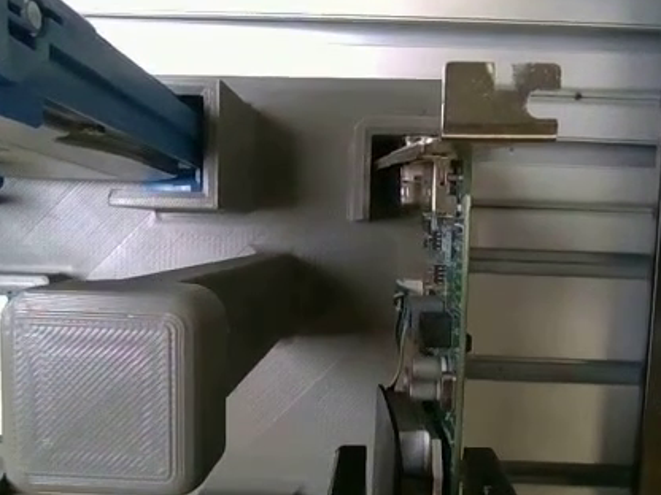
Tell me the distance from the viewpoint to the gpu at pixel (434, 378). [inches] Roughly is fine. Looking through the camera, the gpu at pixel (434, 378) is about 6 inches away.
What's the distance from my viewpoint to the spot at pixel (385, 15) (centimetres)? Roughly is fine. From where the picture was taken, the spot at pixel (385, 15) is about 23 centimetres away.
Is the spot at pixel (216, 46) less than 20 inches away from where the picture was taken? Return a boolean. true
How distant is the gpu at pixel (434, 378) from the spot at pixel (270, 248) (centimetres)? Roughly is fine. The distance of the spot at pixel (270, 248) from the gpu at pixel (434, 378) is about 9 centimetres.
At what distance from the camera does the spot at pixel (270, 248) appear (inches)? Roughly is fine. In camera coordinates, the spot at pixel (270, 248) has a depth of 9 inches.
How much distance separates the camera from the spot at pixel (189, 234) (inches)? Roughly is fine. The distance between the lens and the spot at pixel (189, 234) is 9 inches.
